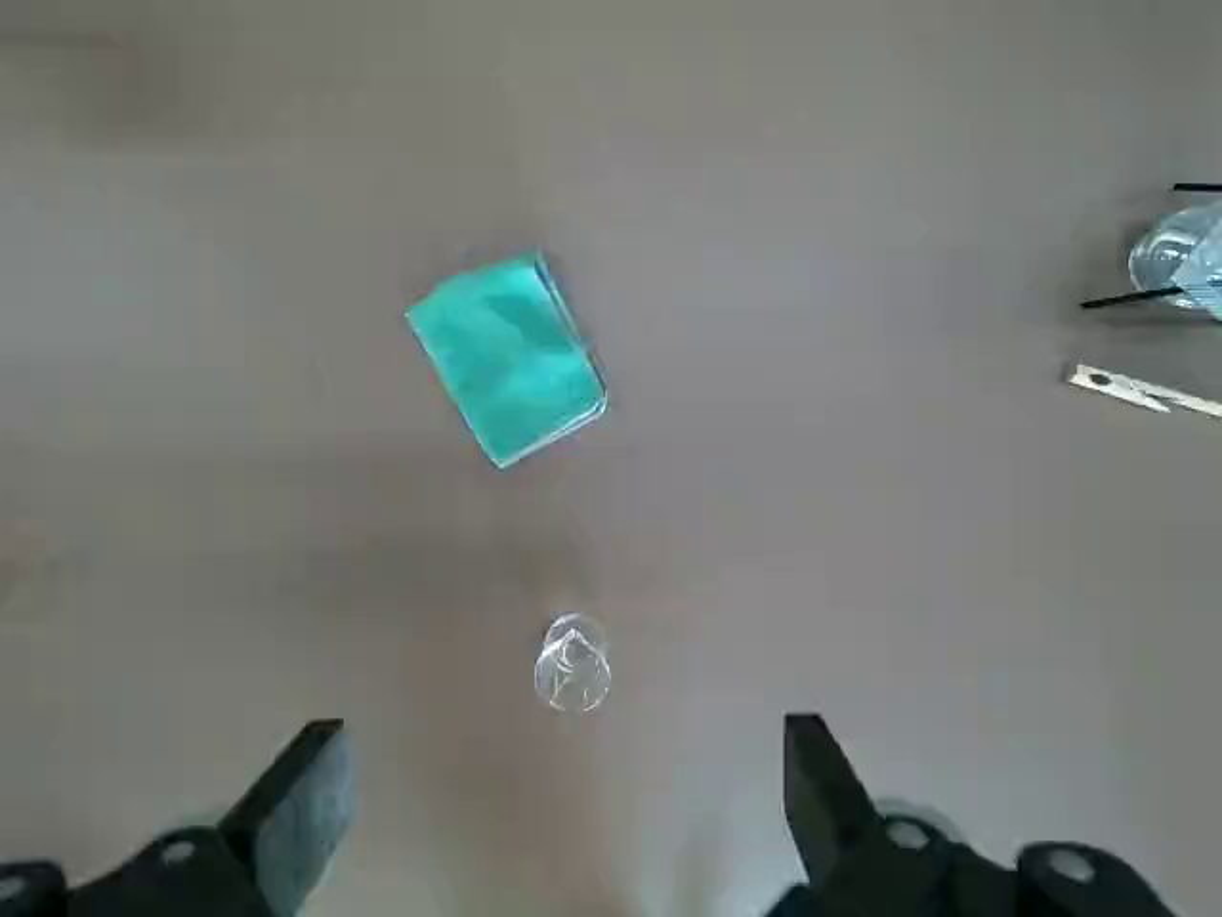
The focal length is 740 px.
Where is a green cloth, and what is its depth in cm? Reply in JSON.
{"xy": [506, 362], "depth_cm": 59.0}
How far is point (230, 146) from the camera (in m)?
0.578
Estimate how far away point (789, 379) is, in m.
0.613
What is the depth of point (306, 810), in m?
0.120
